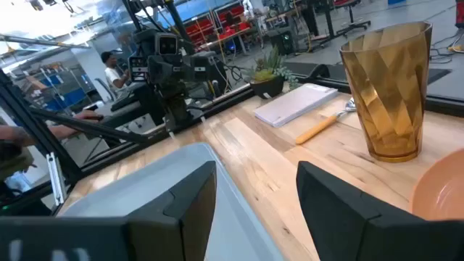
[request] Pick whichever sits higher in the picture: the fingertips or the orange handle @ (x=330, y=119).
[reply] the orange handle @ (x=330, y=119)
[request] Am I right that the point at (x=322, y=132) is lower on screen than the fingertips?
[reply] no
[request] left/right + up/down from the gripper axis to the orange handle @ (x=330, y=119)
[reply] right 6.8 inches / down 3.2 inches
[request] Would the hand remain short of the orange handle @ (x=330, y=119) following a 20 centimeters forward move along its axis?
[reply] yes
